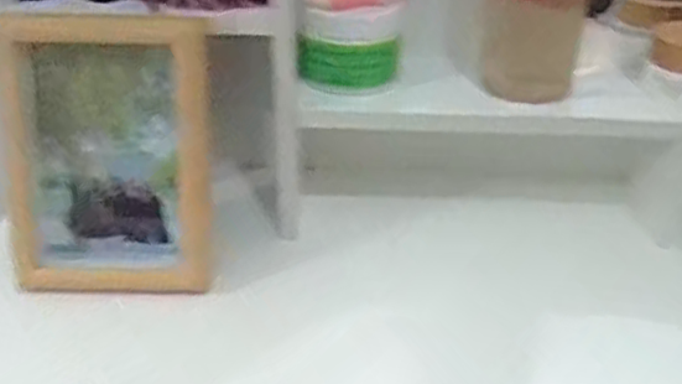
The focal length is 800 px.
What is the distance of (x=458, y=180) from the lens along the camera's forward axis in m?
0.641

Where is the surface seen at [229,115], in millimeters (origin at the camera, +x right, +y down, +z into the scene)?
(-92, -63, 663)

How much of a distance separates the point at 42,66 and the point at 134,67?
0.181 feet

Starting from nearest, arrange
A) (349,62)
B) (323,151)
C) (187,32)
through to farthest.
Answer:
1. (187,32)
2. (349,62)
3. (323,151)

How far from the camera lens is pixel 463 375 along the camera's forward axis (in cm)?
57.4

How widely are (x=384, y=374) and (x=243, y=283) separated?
122 millimetres

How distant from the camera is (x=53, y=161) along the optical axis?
51.8cm

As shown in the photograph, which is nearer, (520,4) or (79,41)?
(79,41)

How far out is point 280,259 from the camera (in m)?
0.588

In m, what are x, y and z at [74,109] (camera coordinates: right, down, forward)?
(-0.167, -0.052, 0.509)

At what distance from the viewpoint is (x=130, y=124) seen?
514 mm

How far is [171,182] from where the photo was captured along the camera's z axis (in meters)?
0.524

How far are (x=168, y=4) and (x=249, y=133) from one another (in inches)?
6.93

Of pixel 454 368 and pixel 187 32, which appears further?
pixel 454 368

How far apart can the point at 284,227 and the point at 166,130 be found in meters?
0.124

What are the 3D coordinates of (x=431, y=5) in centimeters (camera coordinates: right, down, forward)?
(6.8, -14.0, 60.0)

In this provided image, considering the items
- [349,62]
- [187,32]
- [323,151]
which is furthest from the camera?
[323,151]

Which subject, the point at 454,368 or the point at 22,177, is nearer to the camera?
the point at 22,177

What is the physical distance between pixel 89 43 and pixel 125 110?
0.155ft

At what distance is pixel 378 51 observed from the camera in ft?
1.740

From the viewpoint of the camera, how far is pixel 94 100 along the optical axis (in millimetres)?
508

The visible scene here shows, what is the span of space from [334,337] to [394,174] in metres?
0.145

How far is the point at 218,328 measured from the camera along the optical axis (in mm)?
570
